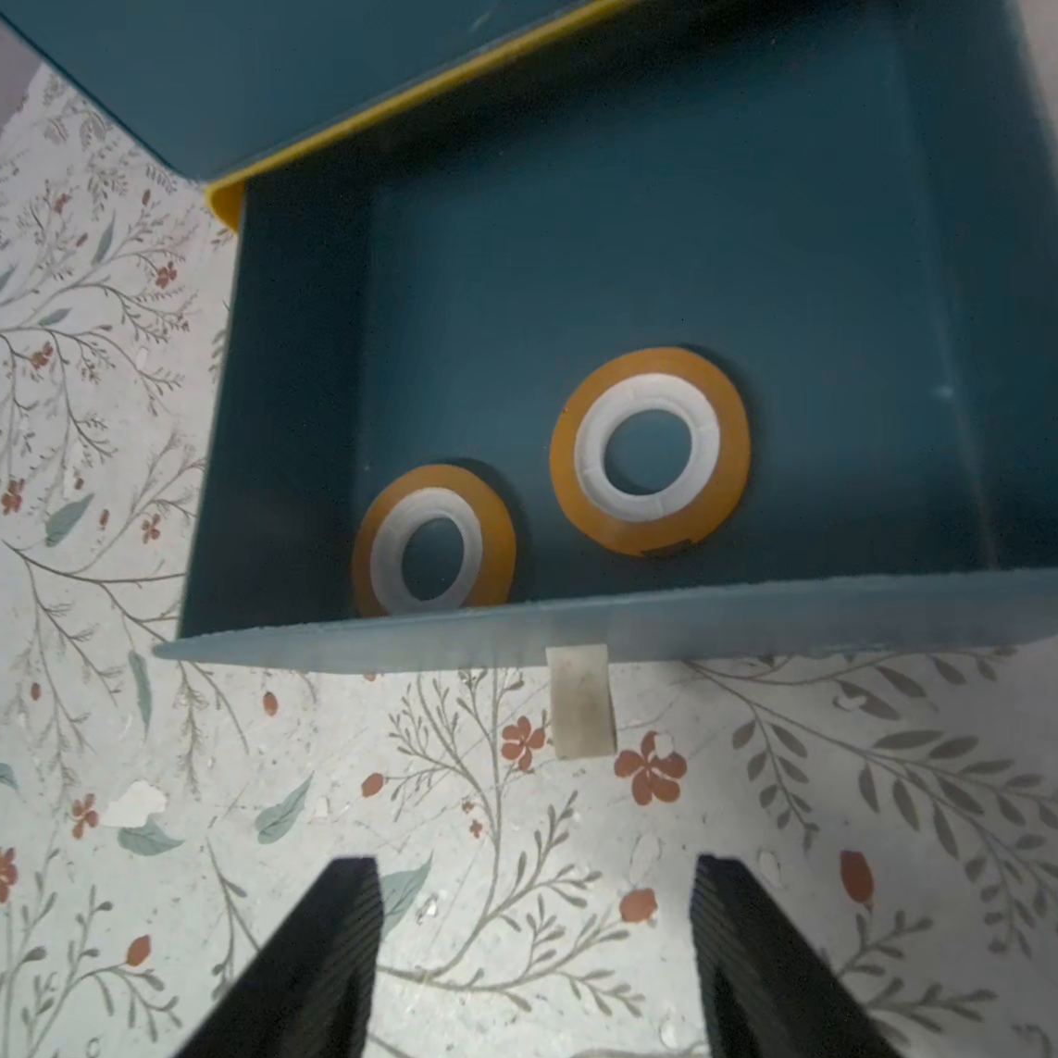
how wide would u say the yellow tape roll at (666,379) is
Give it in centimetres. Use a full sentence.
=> The estimated width of the yellow tape roll at (666,379) is 5.5 centimetres.
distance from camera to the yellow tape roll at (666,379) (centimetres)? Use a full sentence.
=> Looking through the camera, the yellow tape roll at (666,379) is about 17.4 centimetres away.
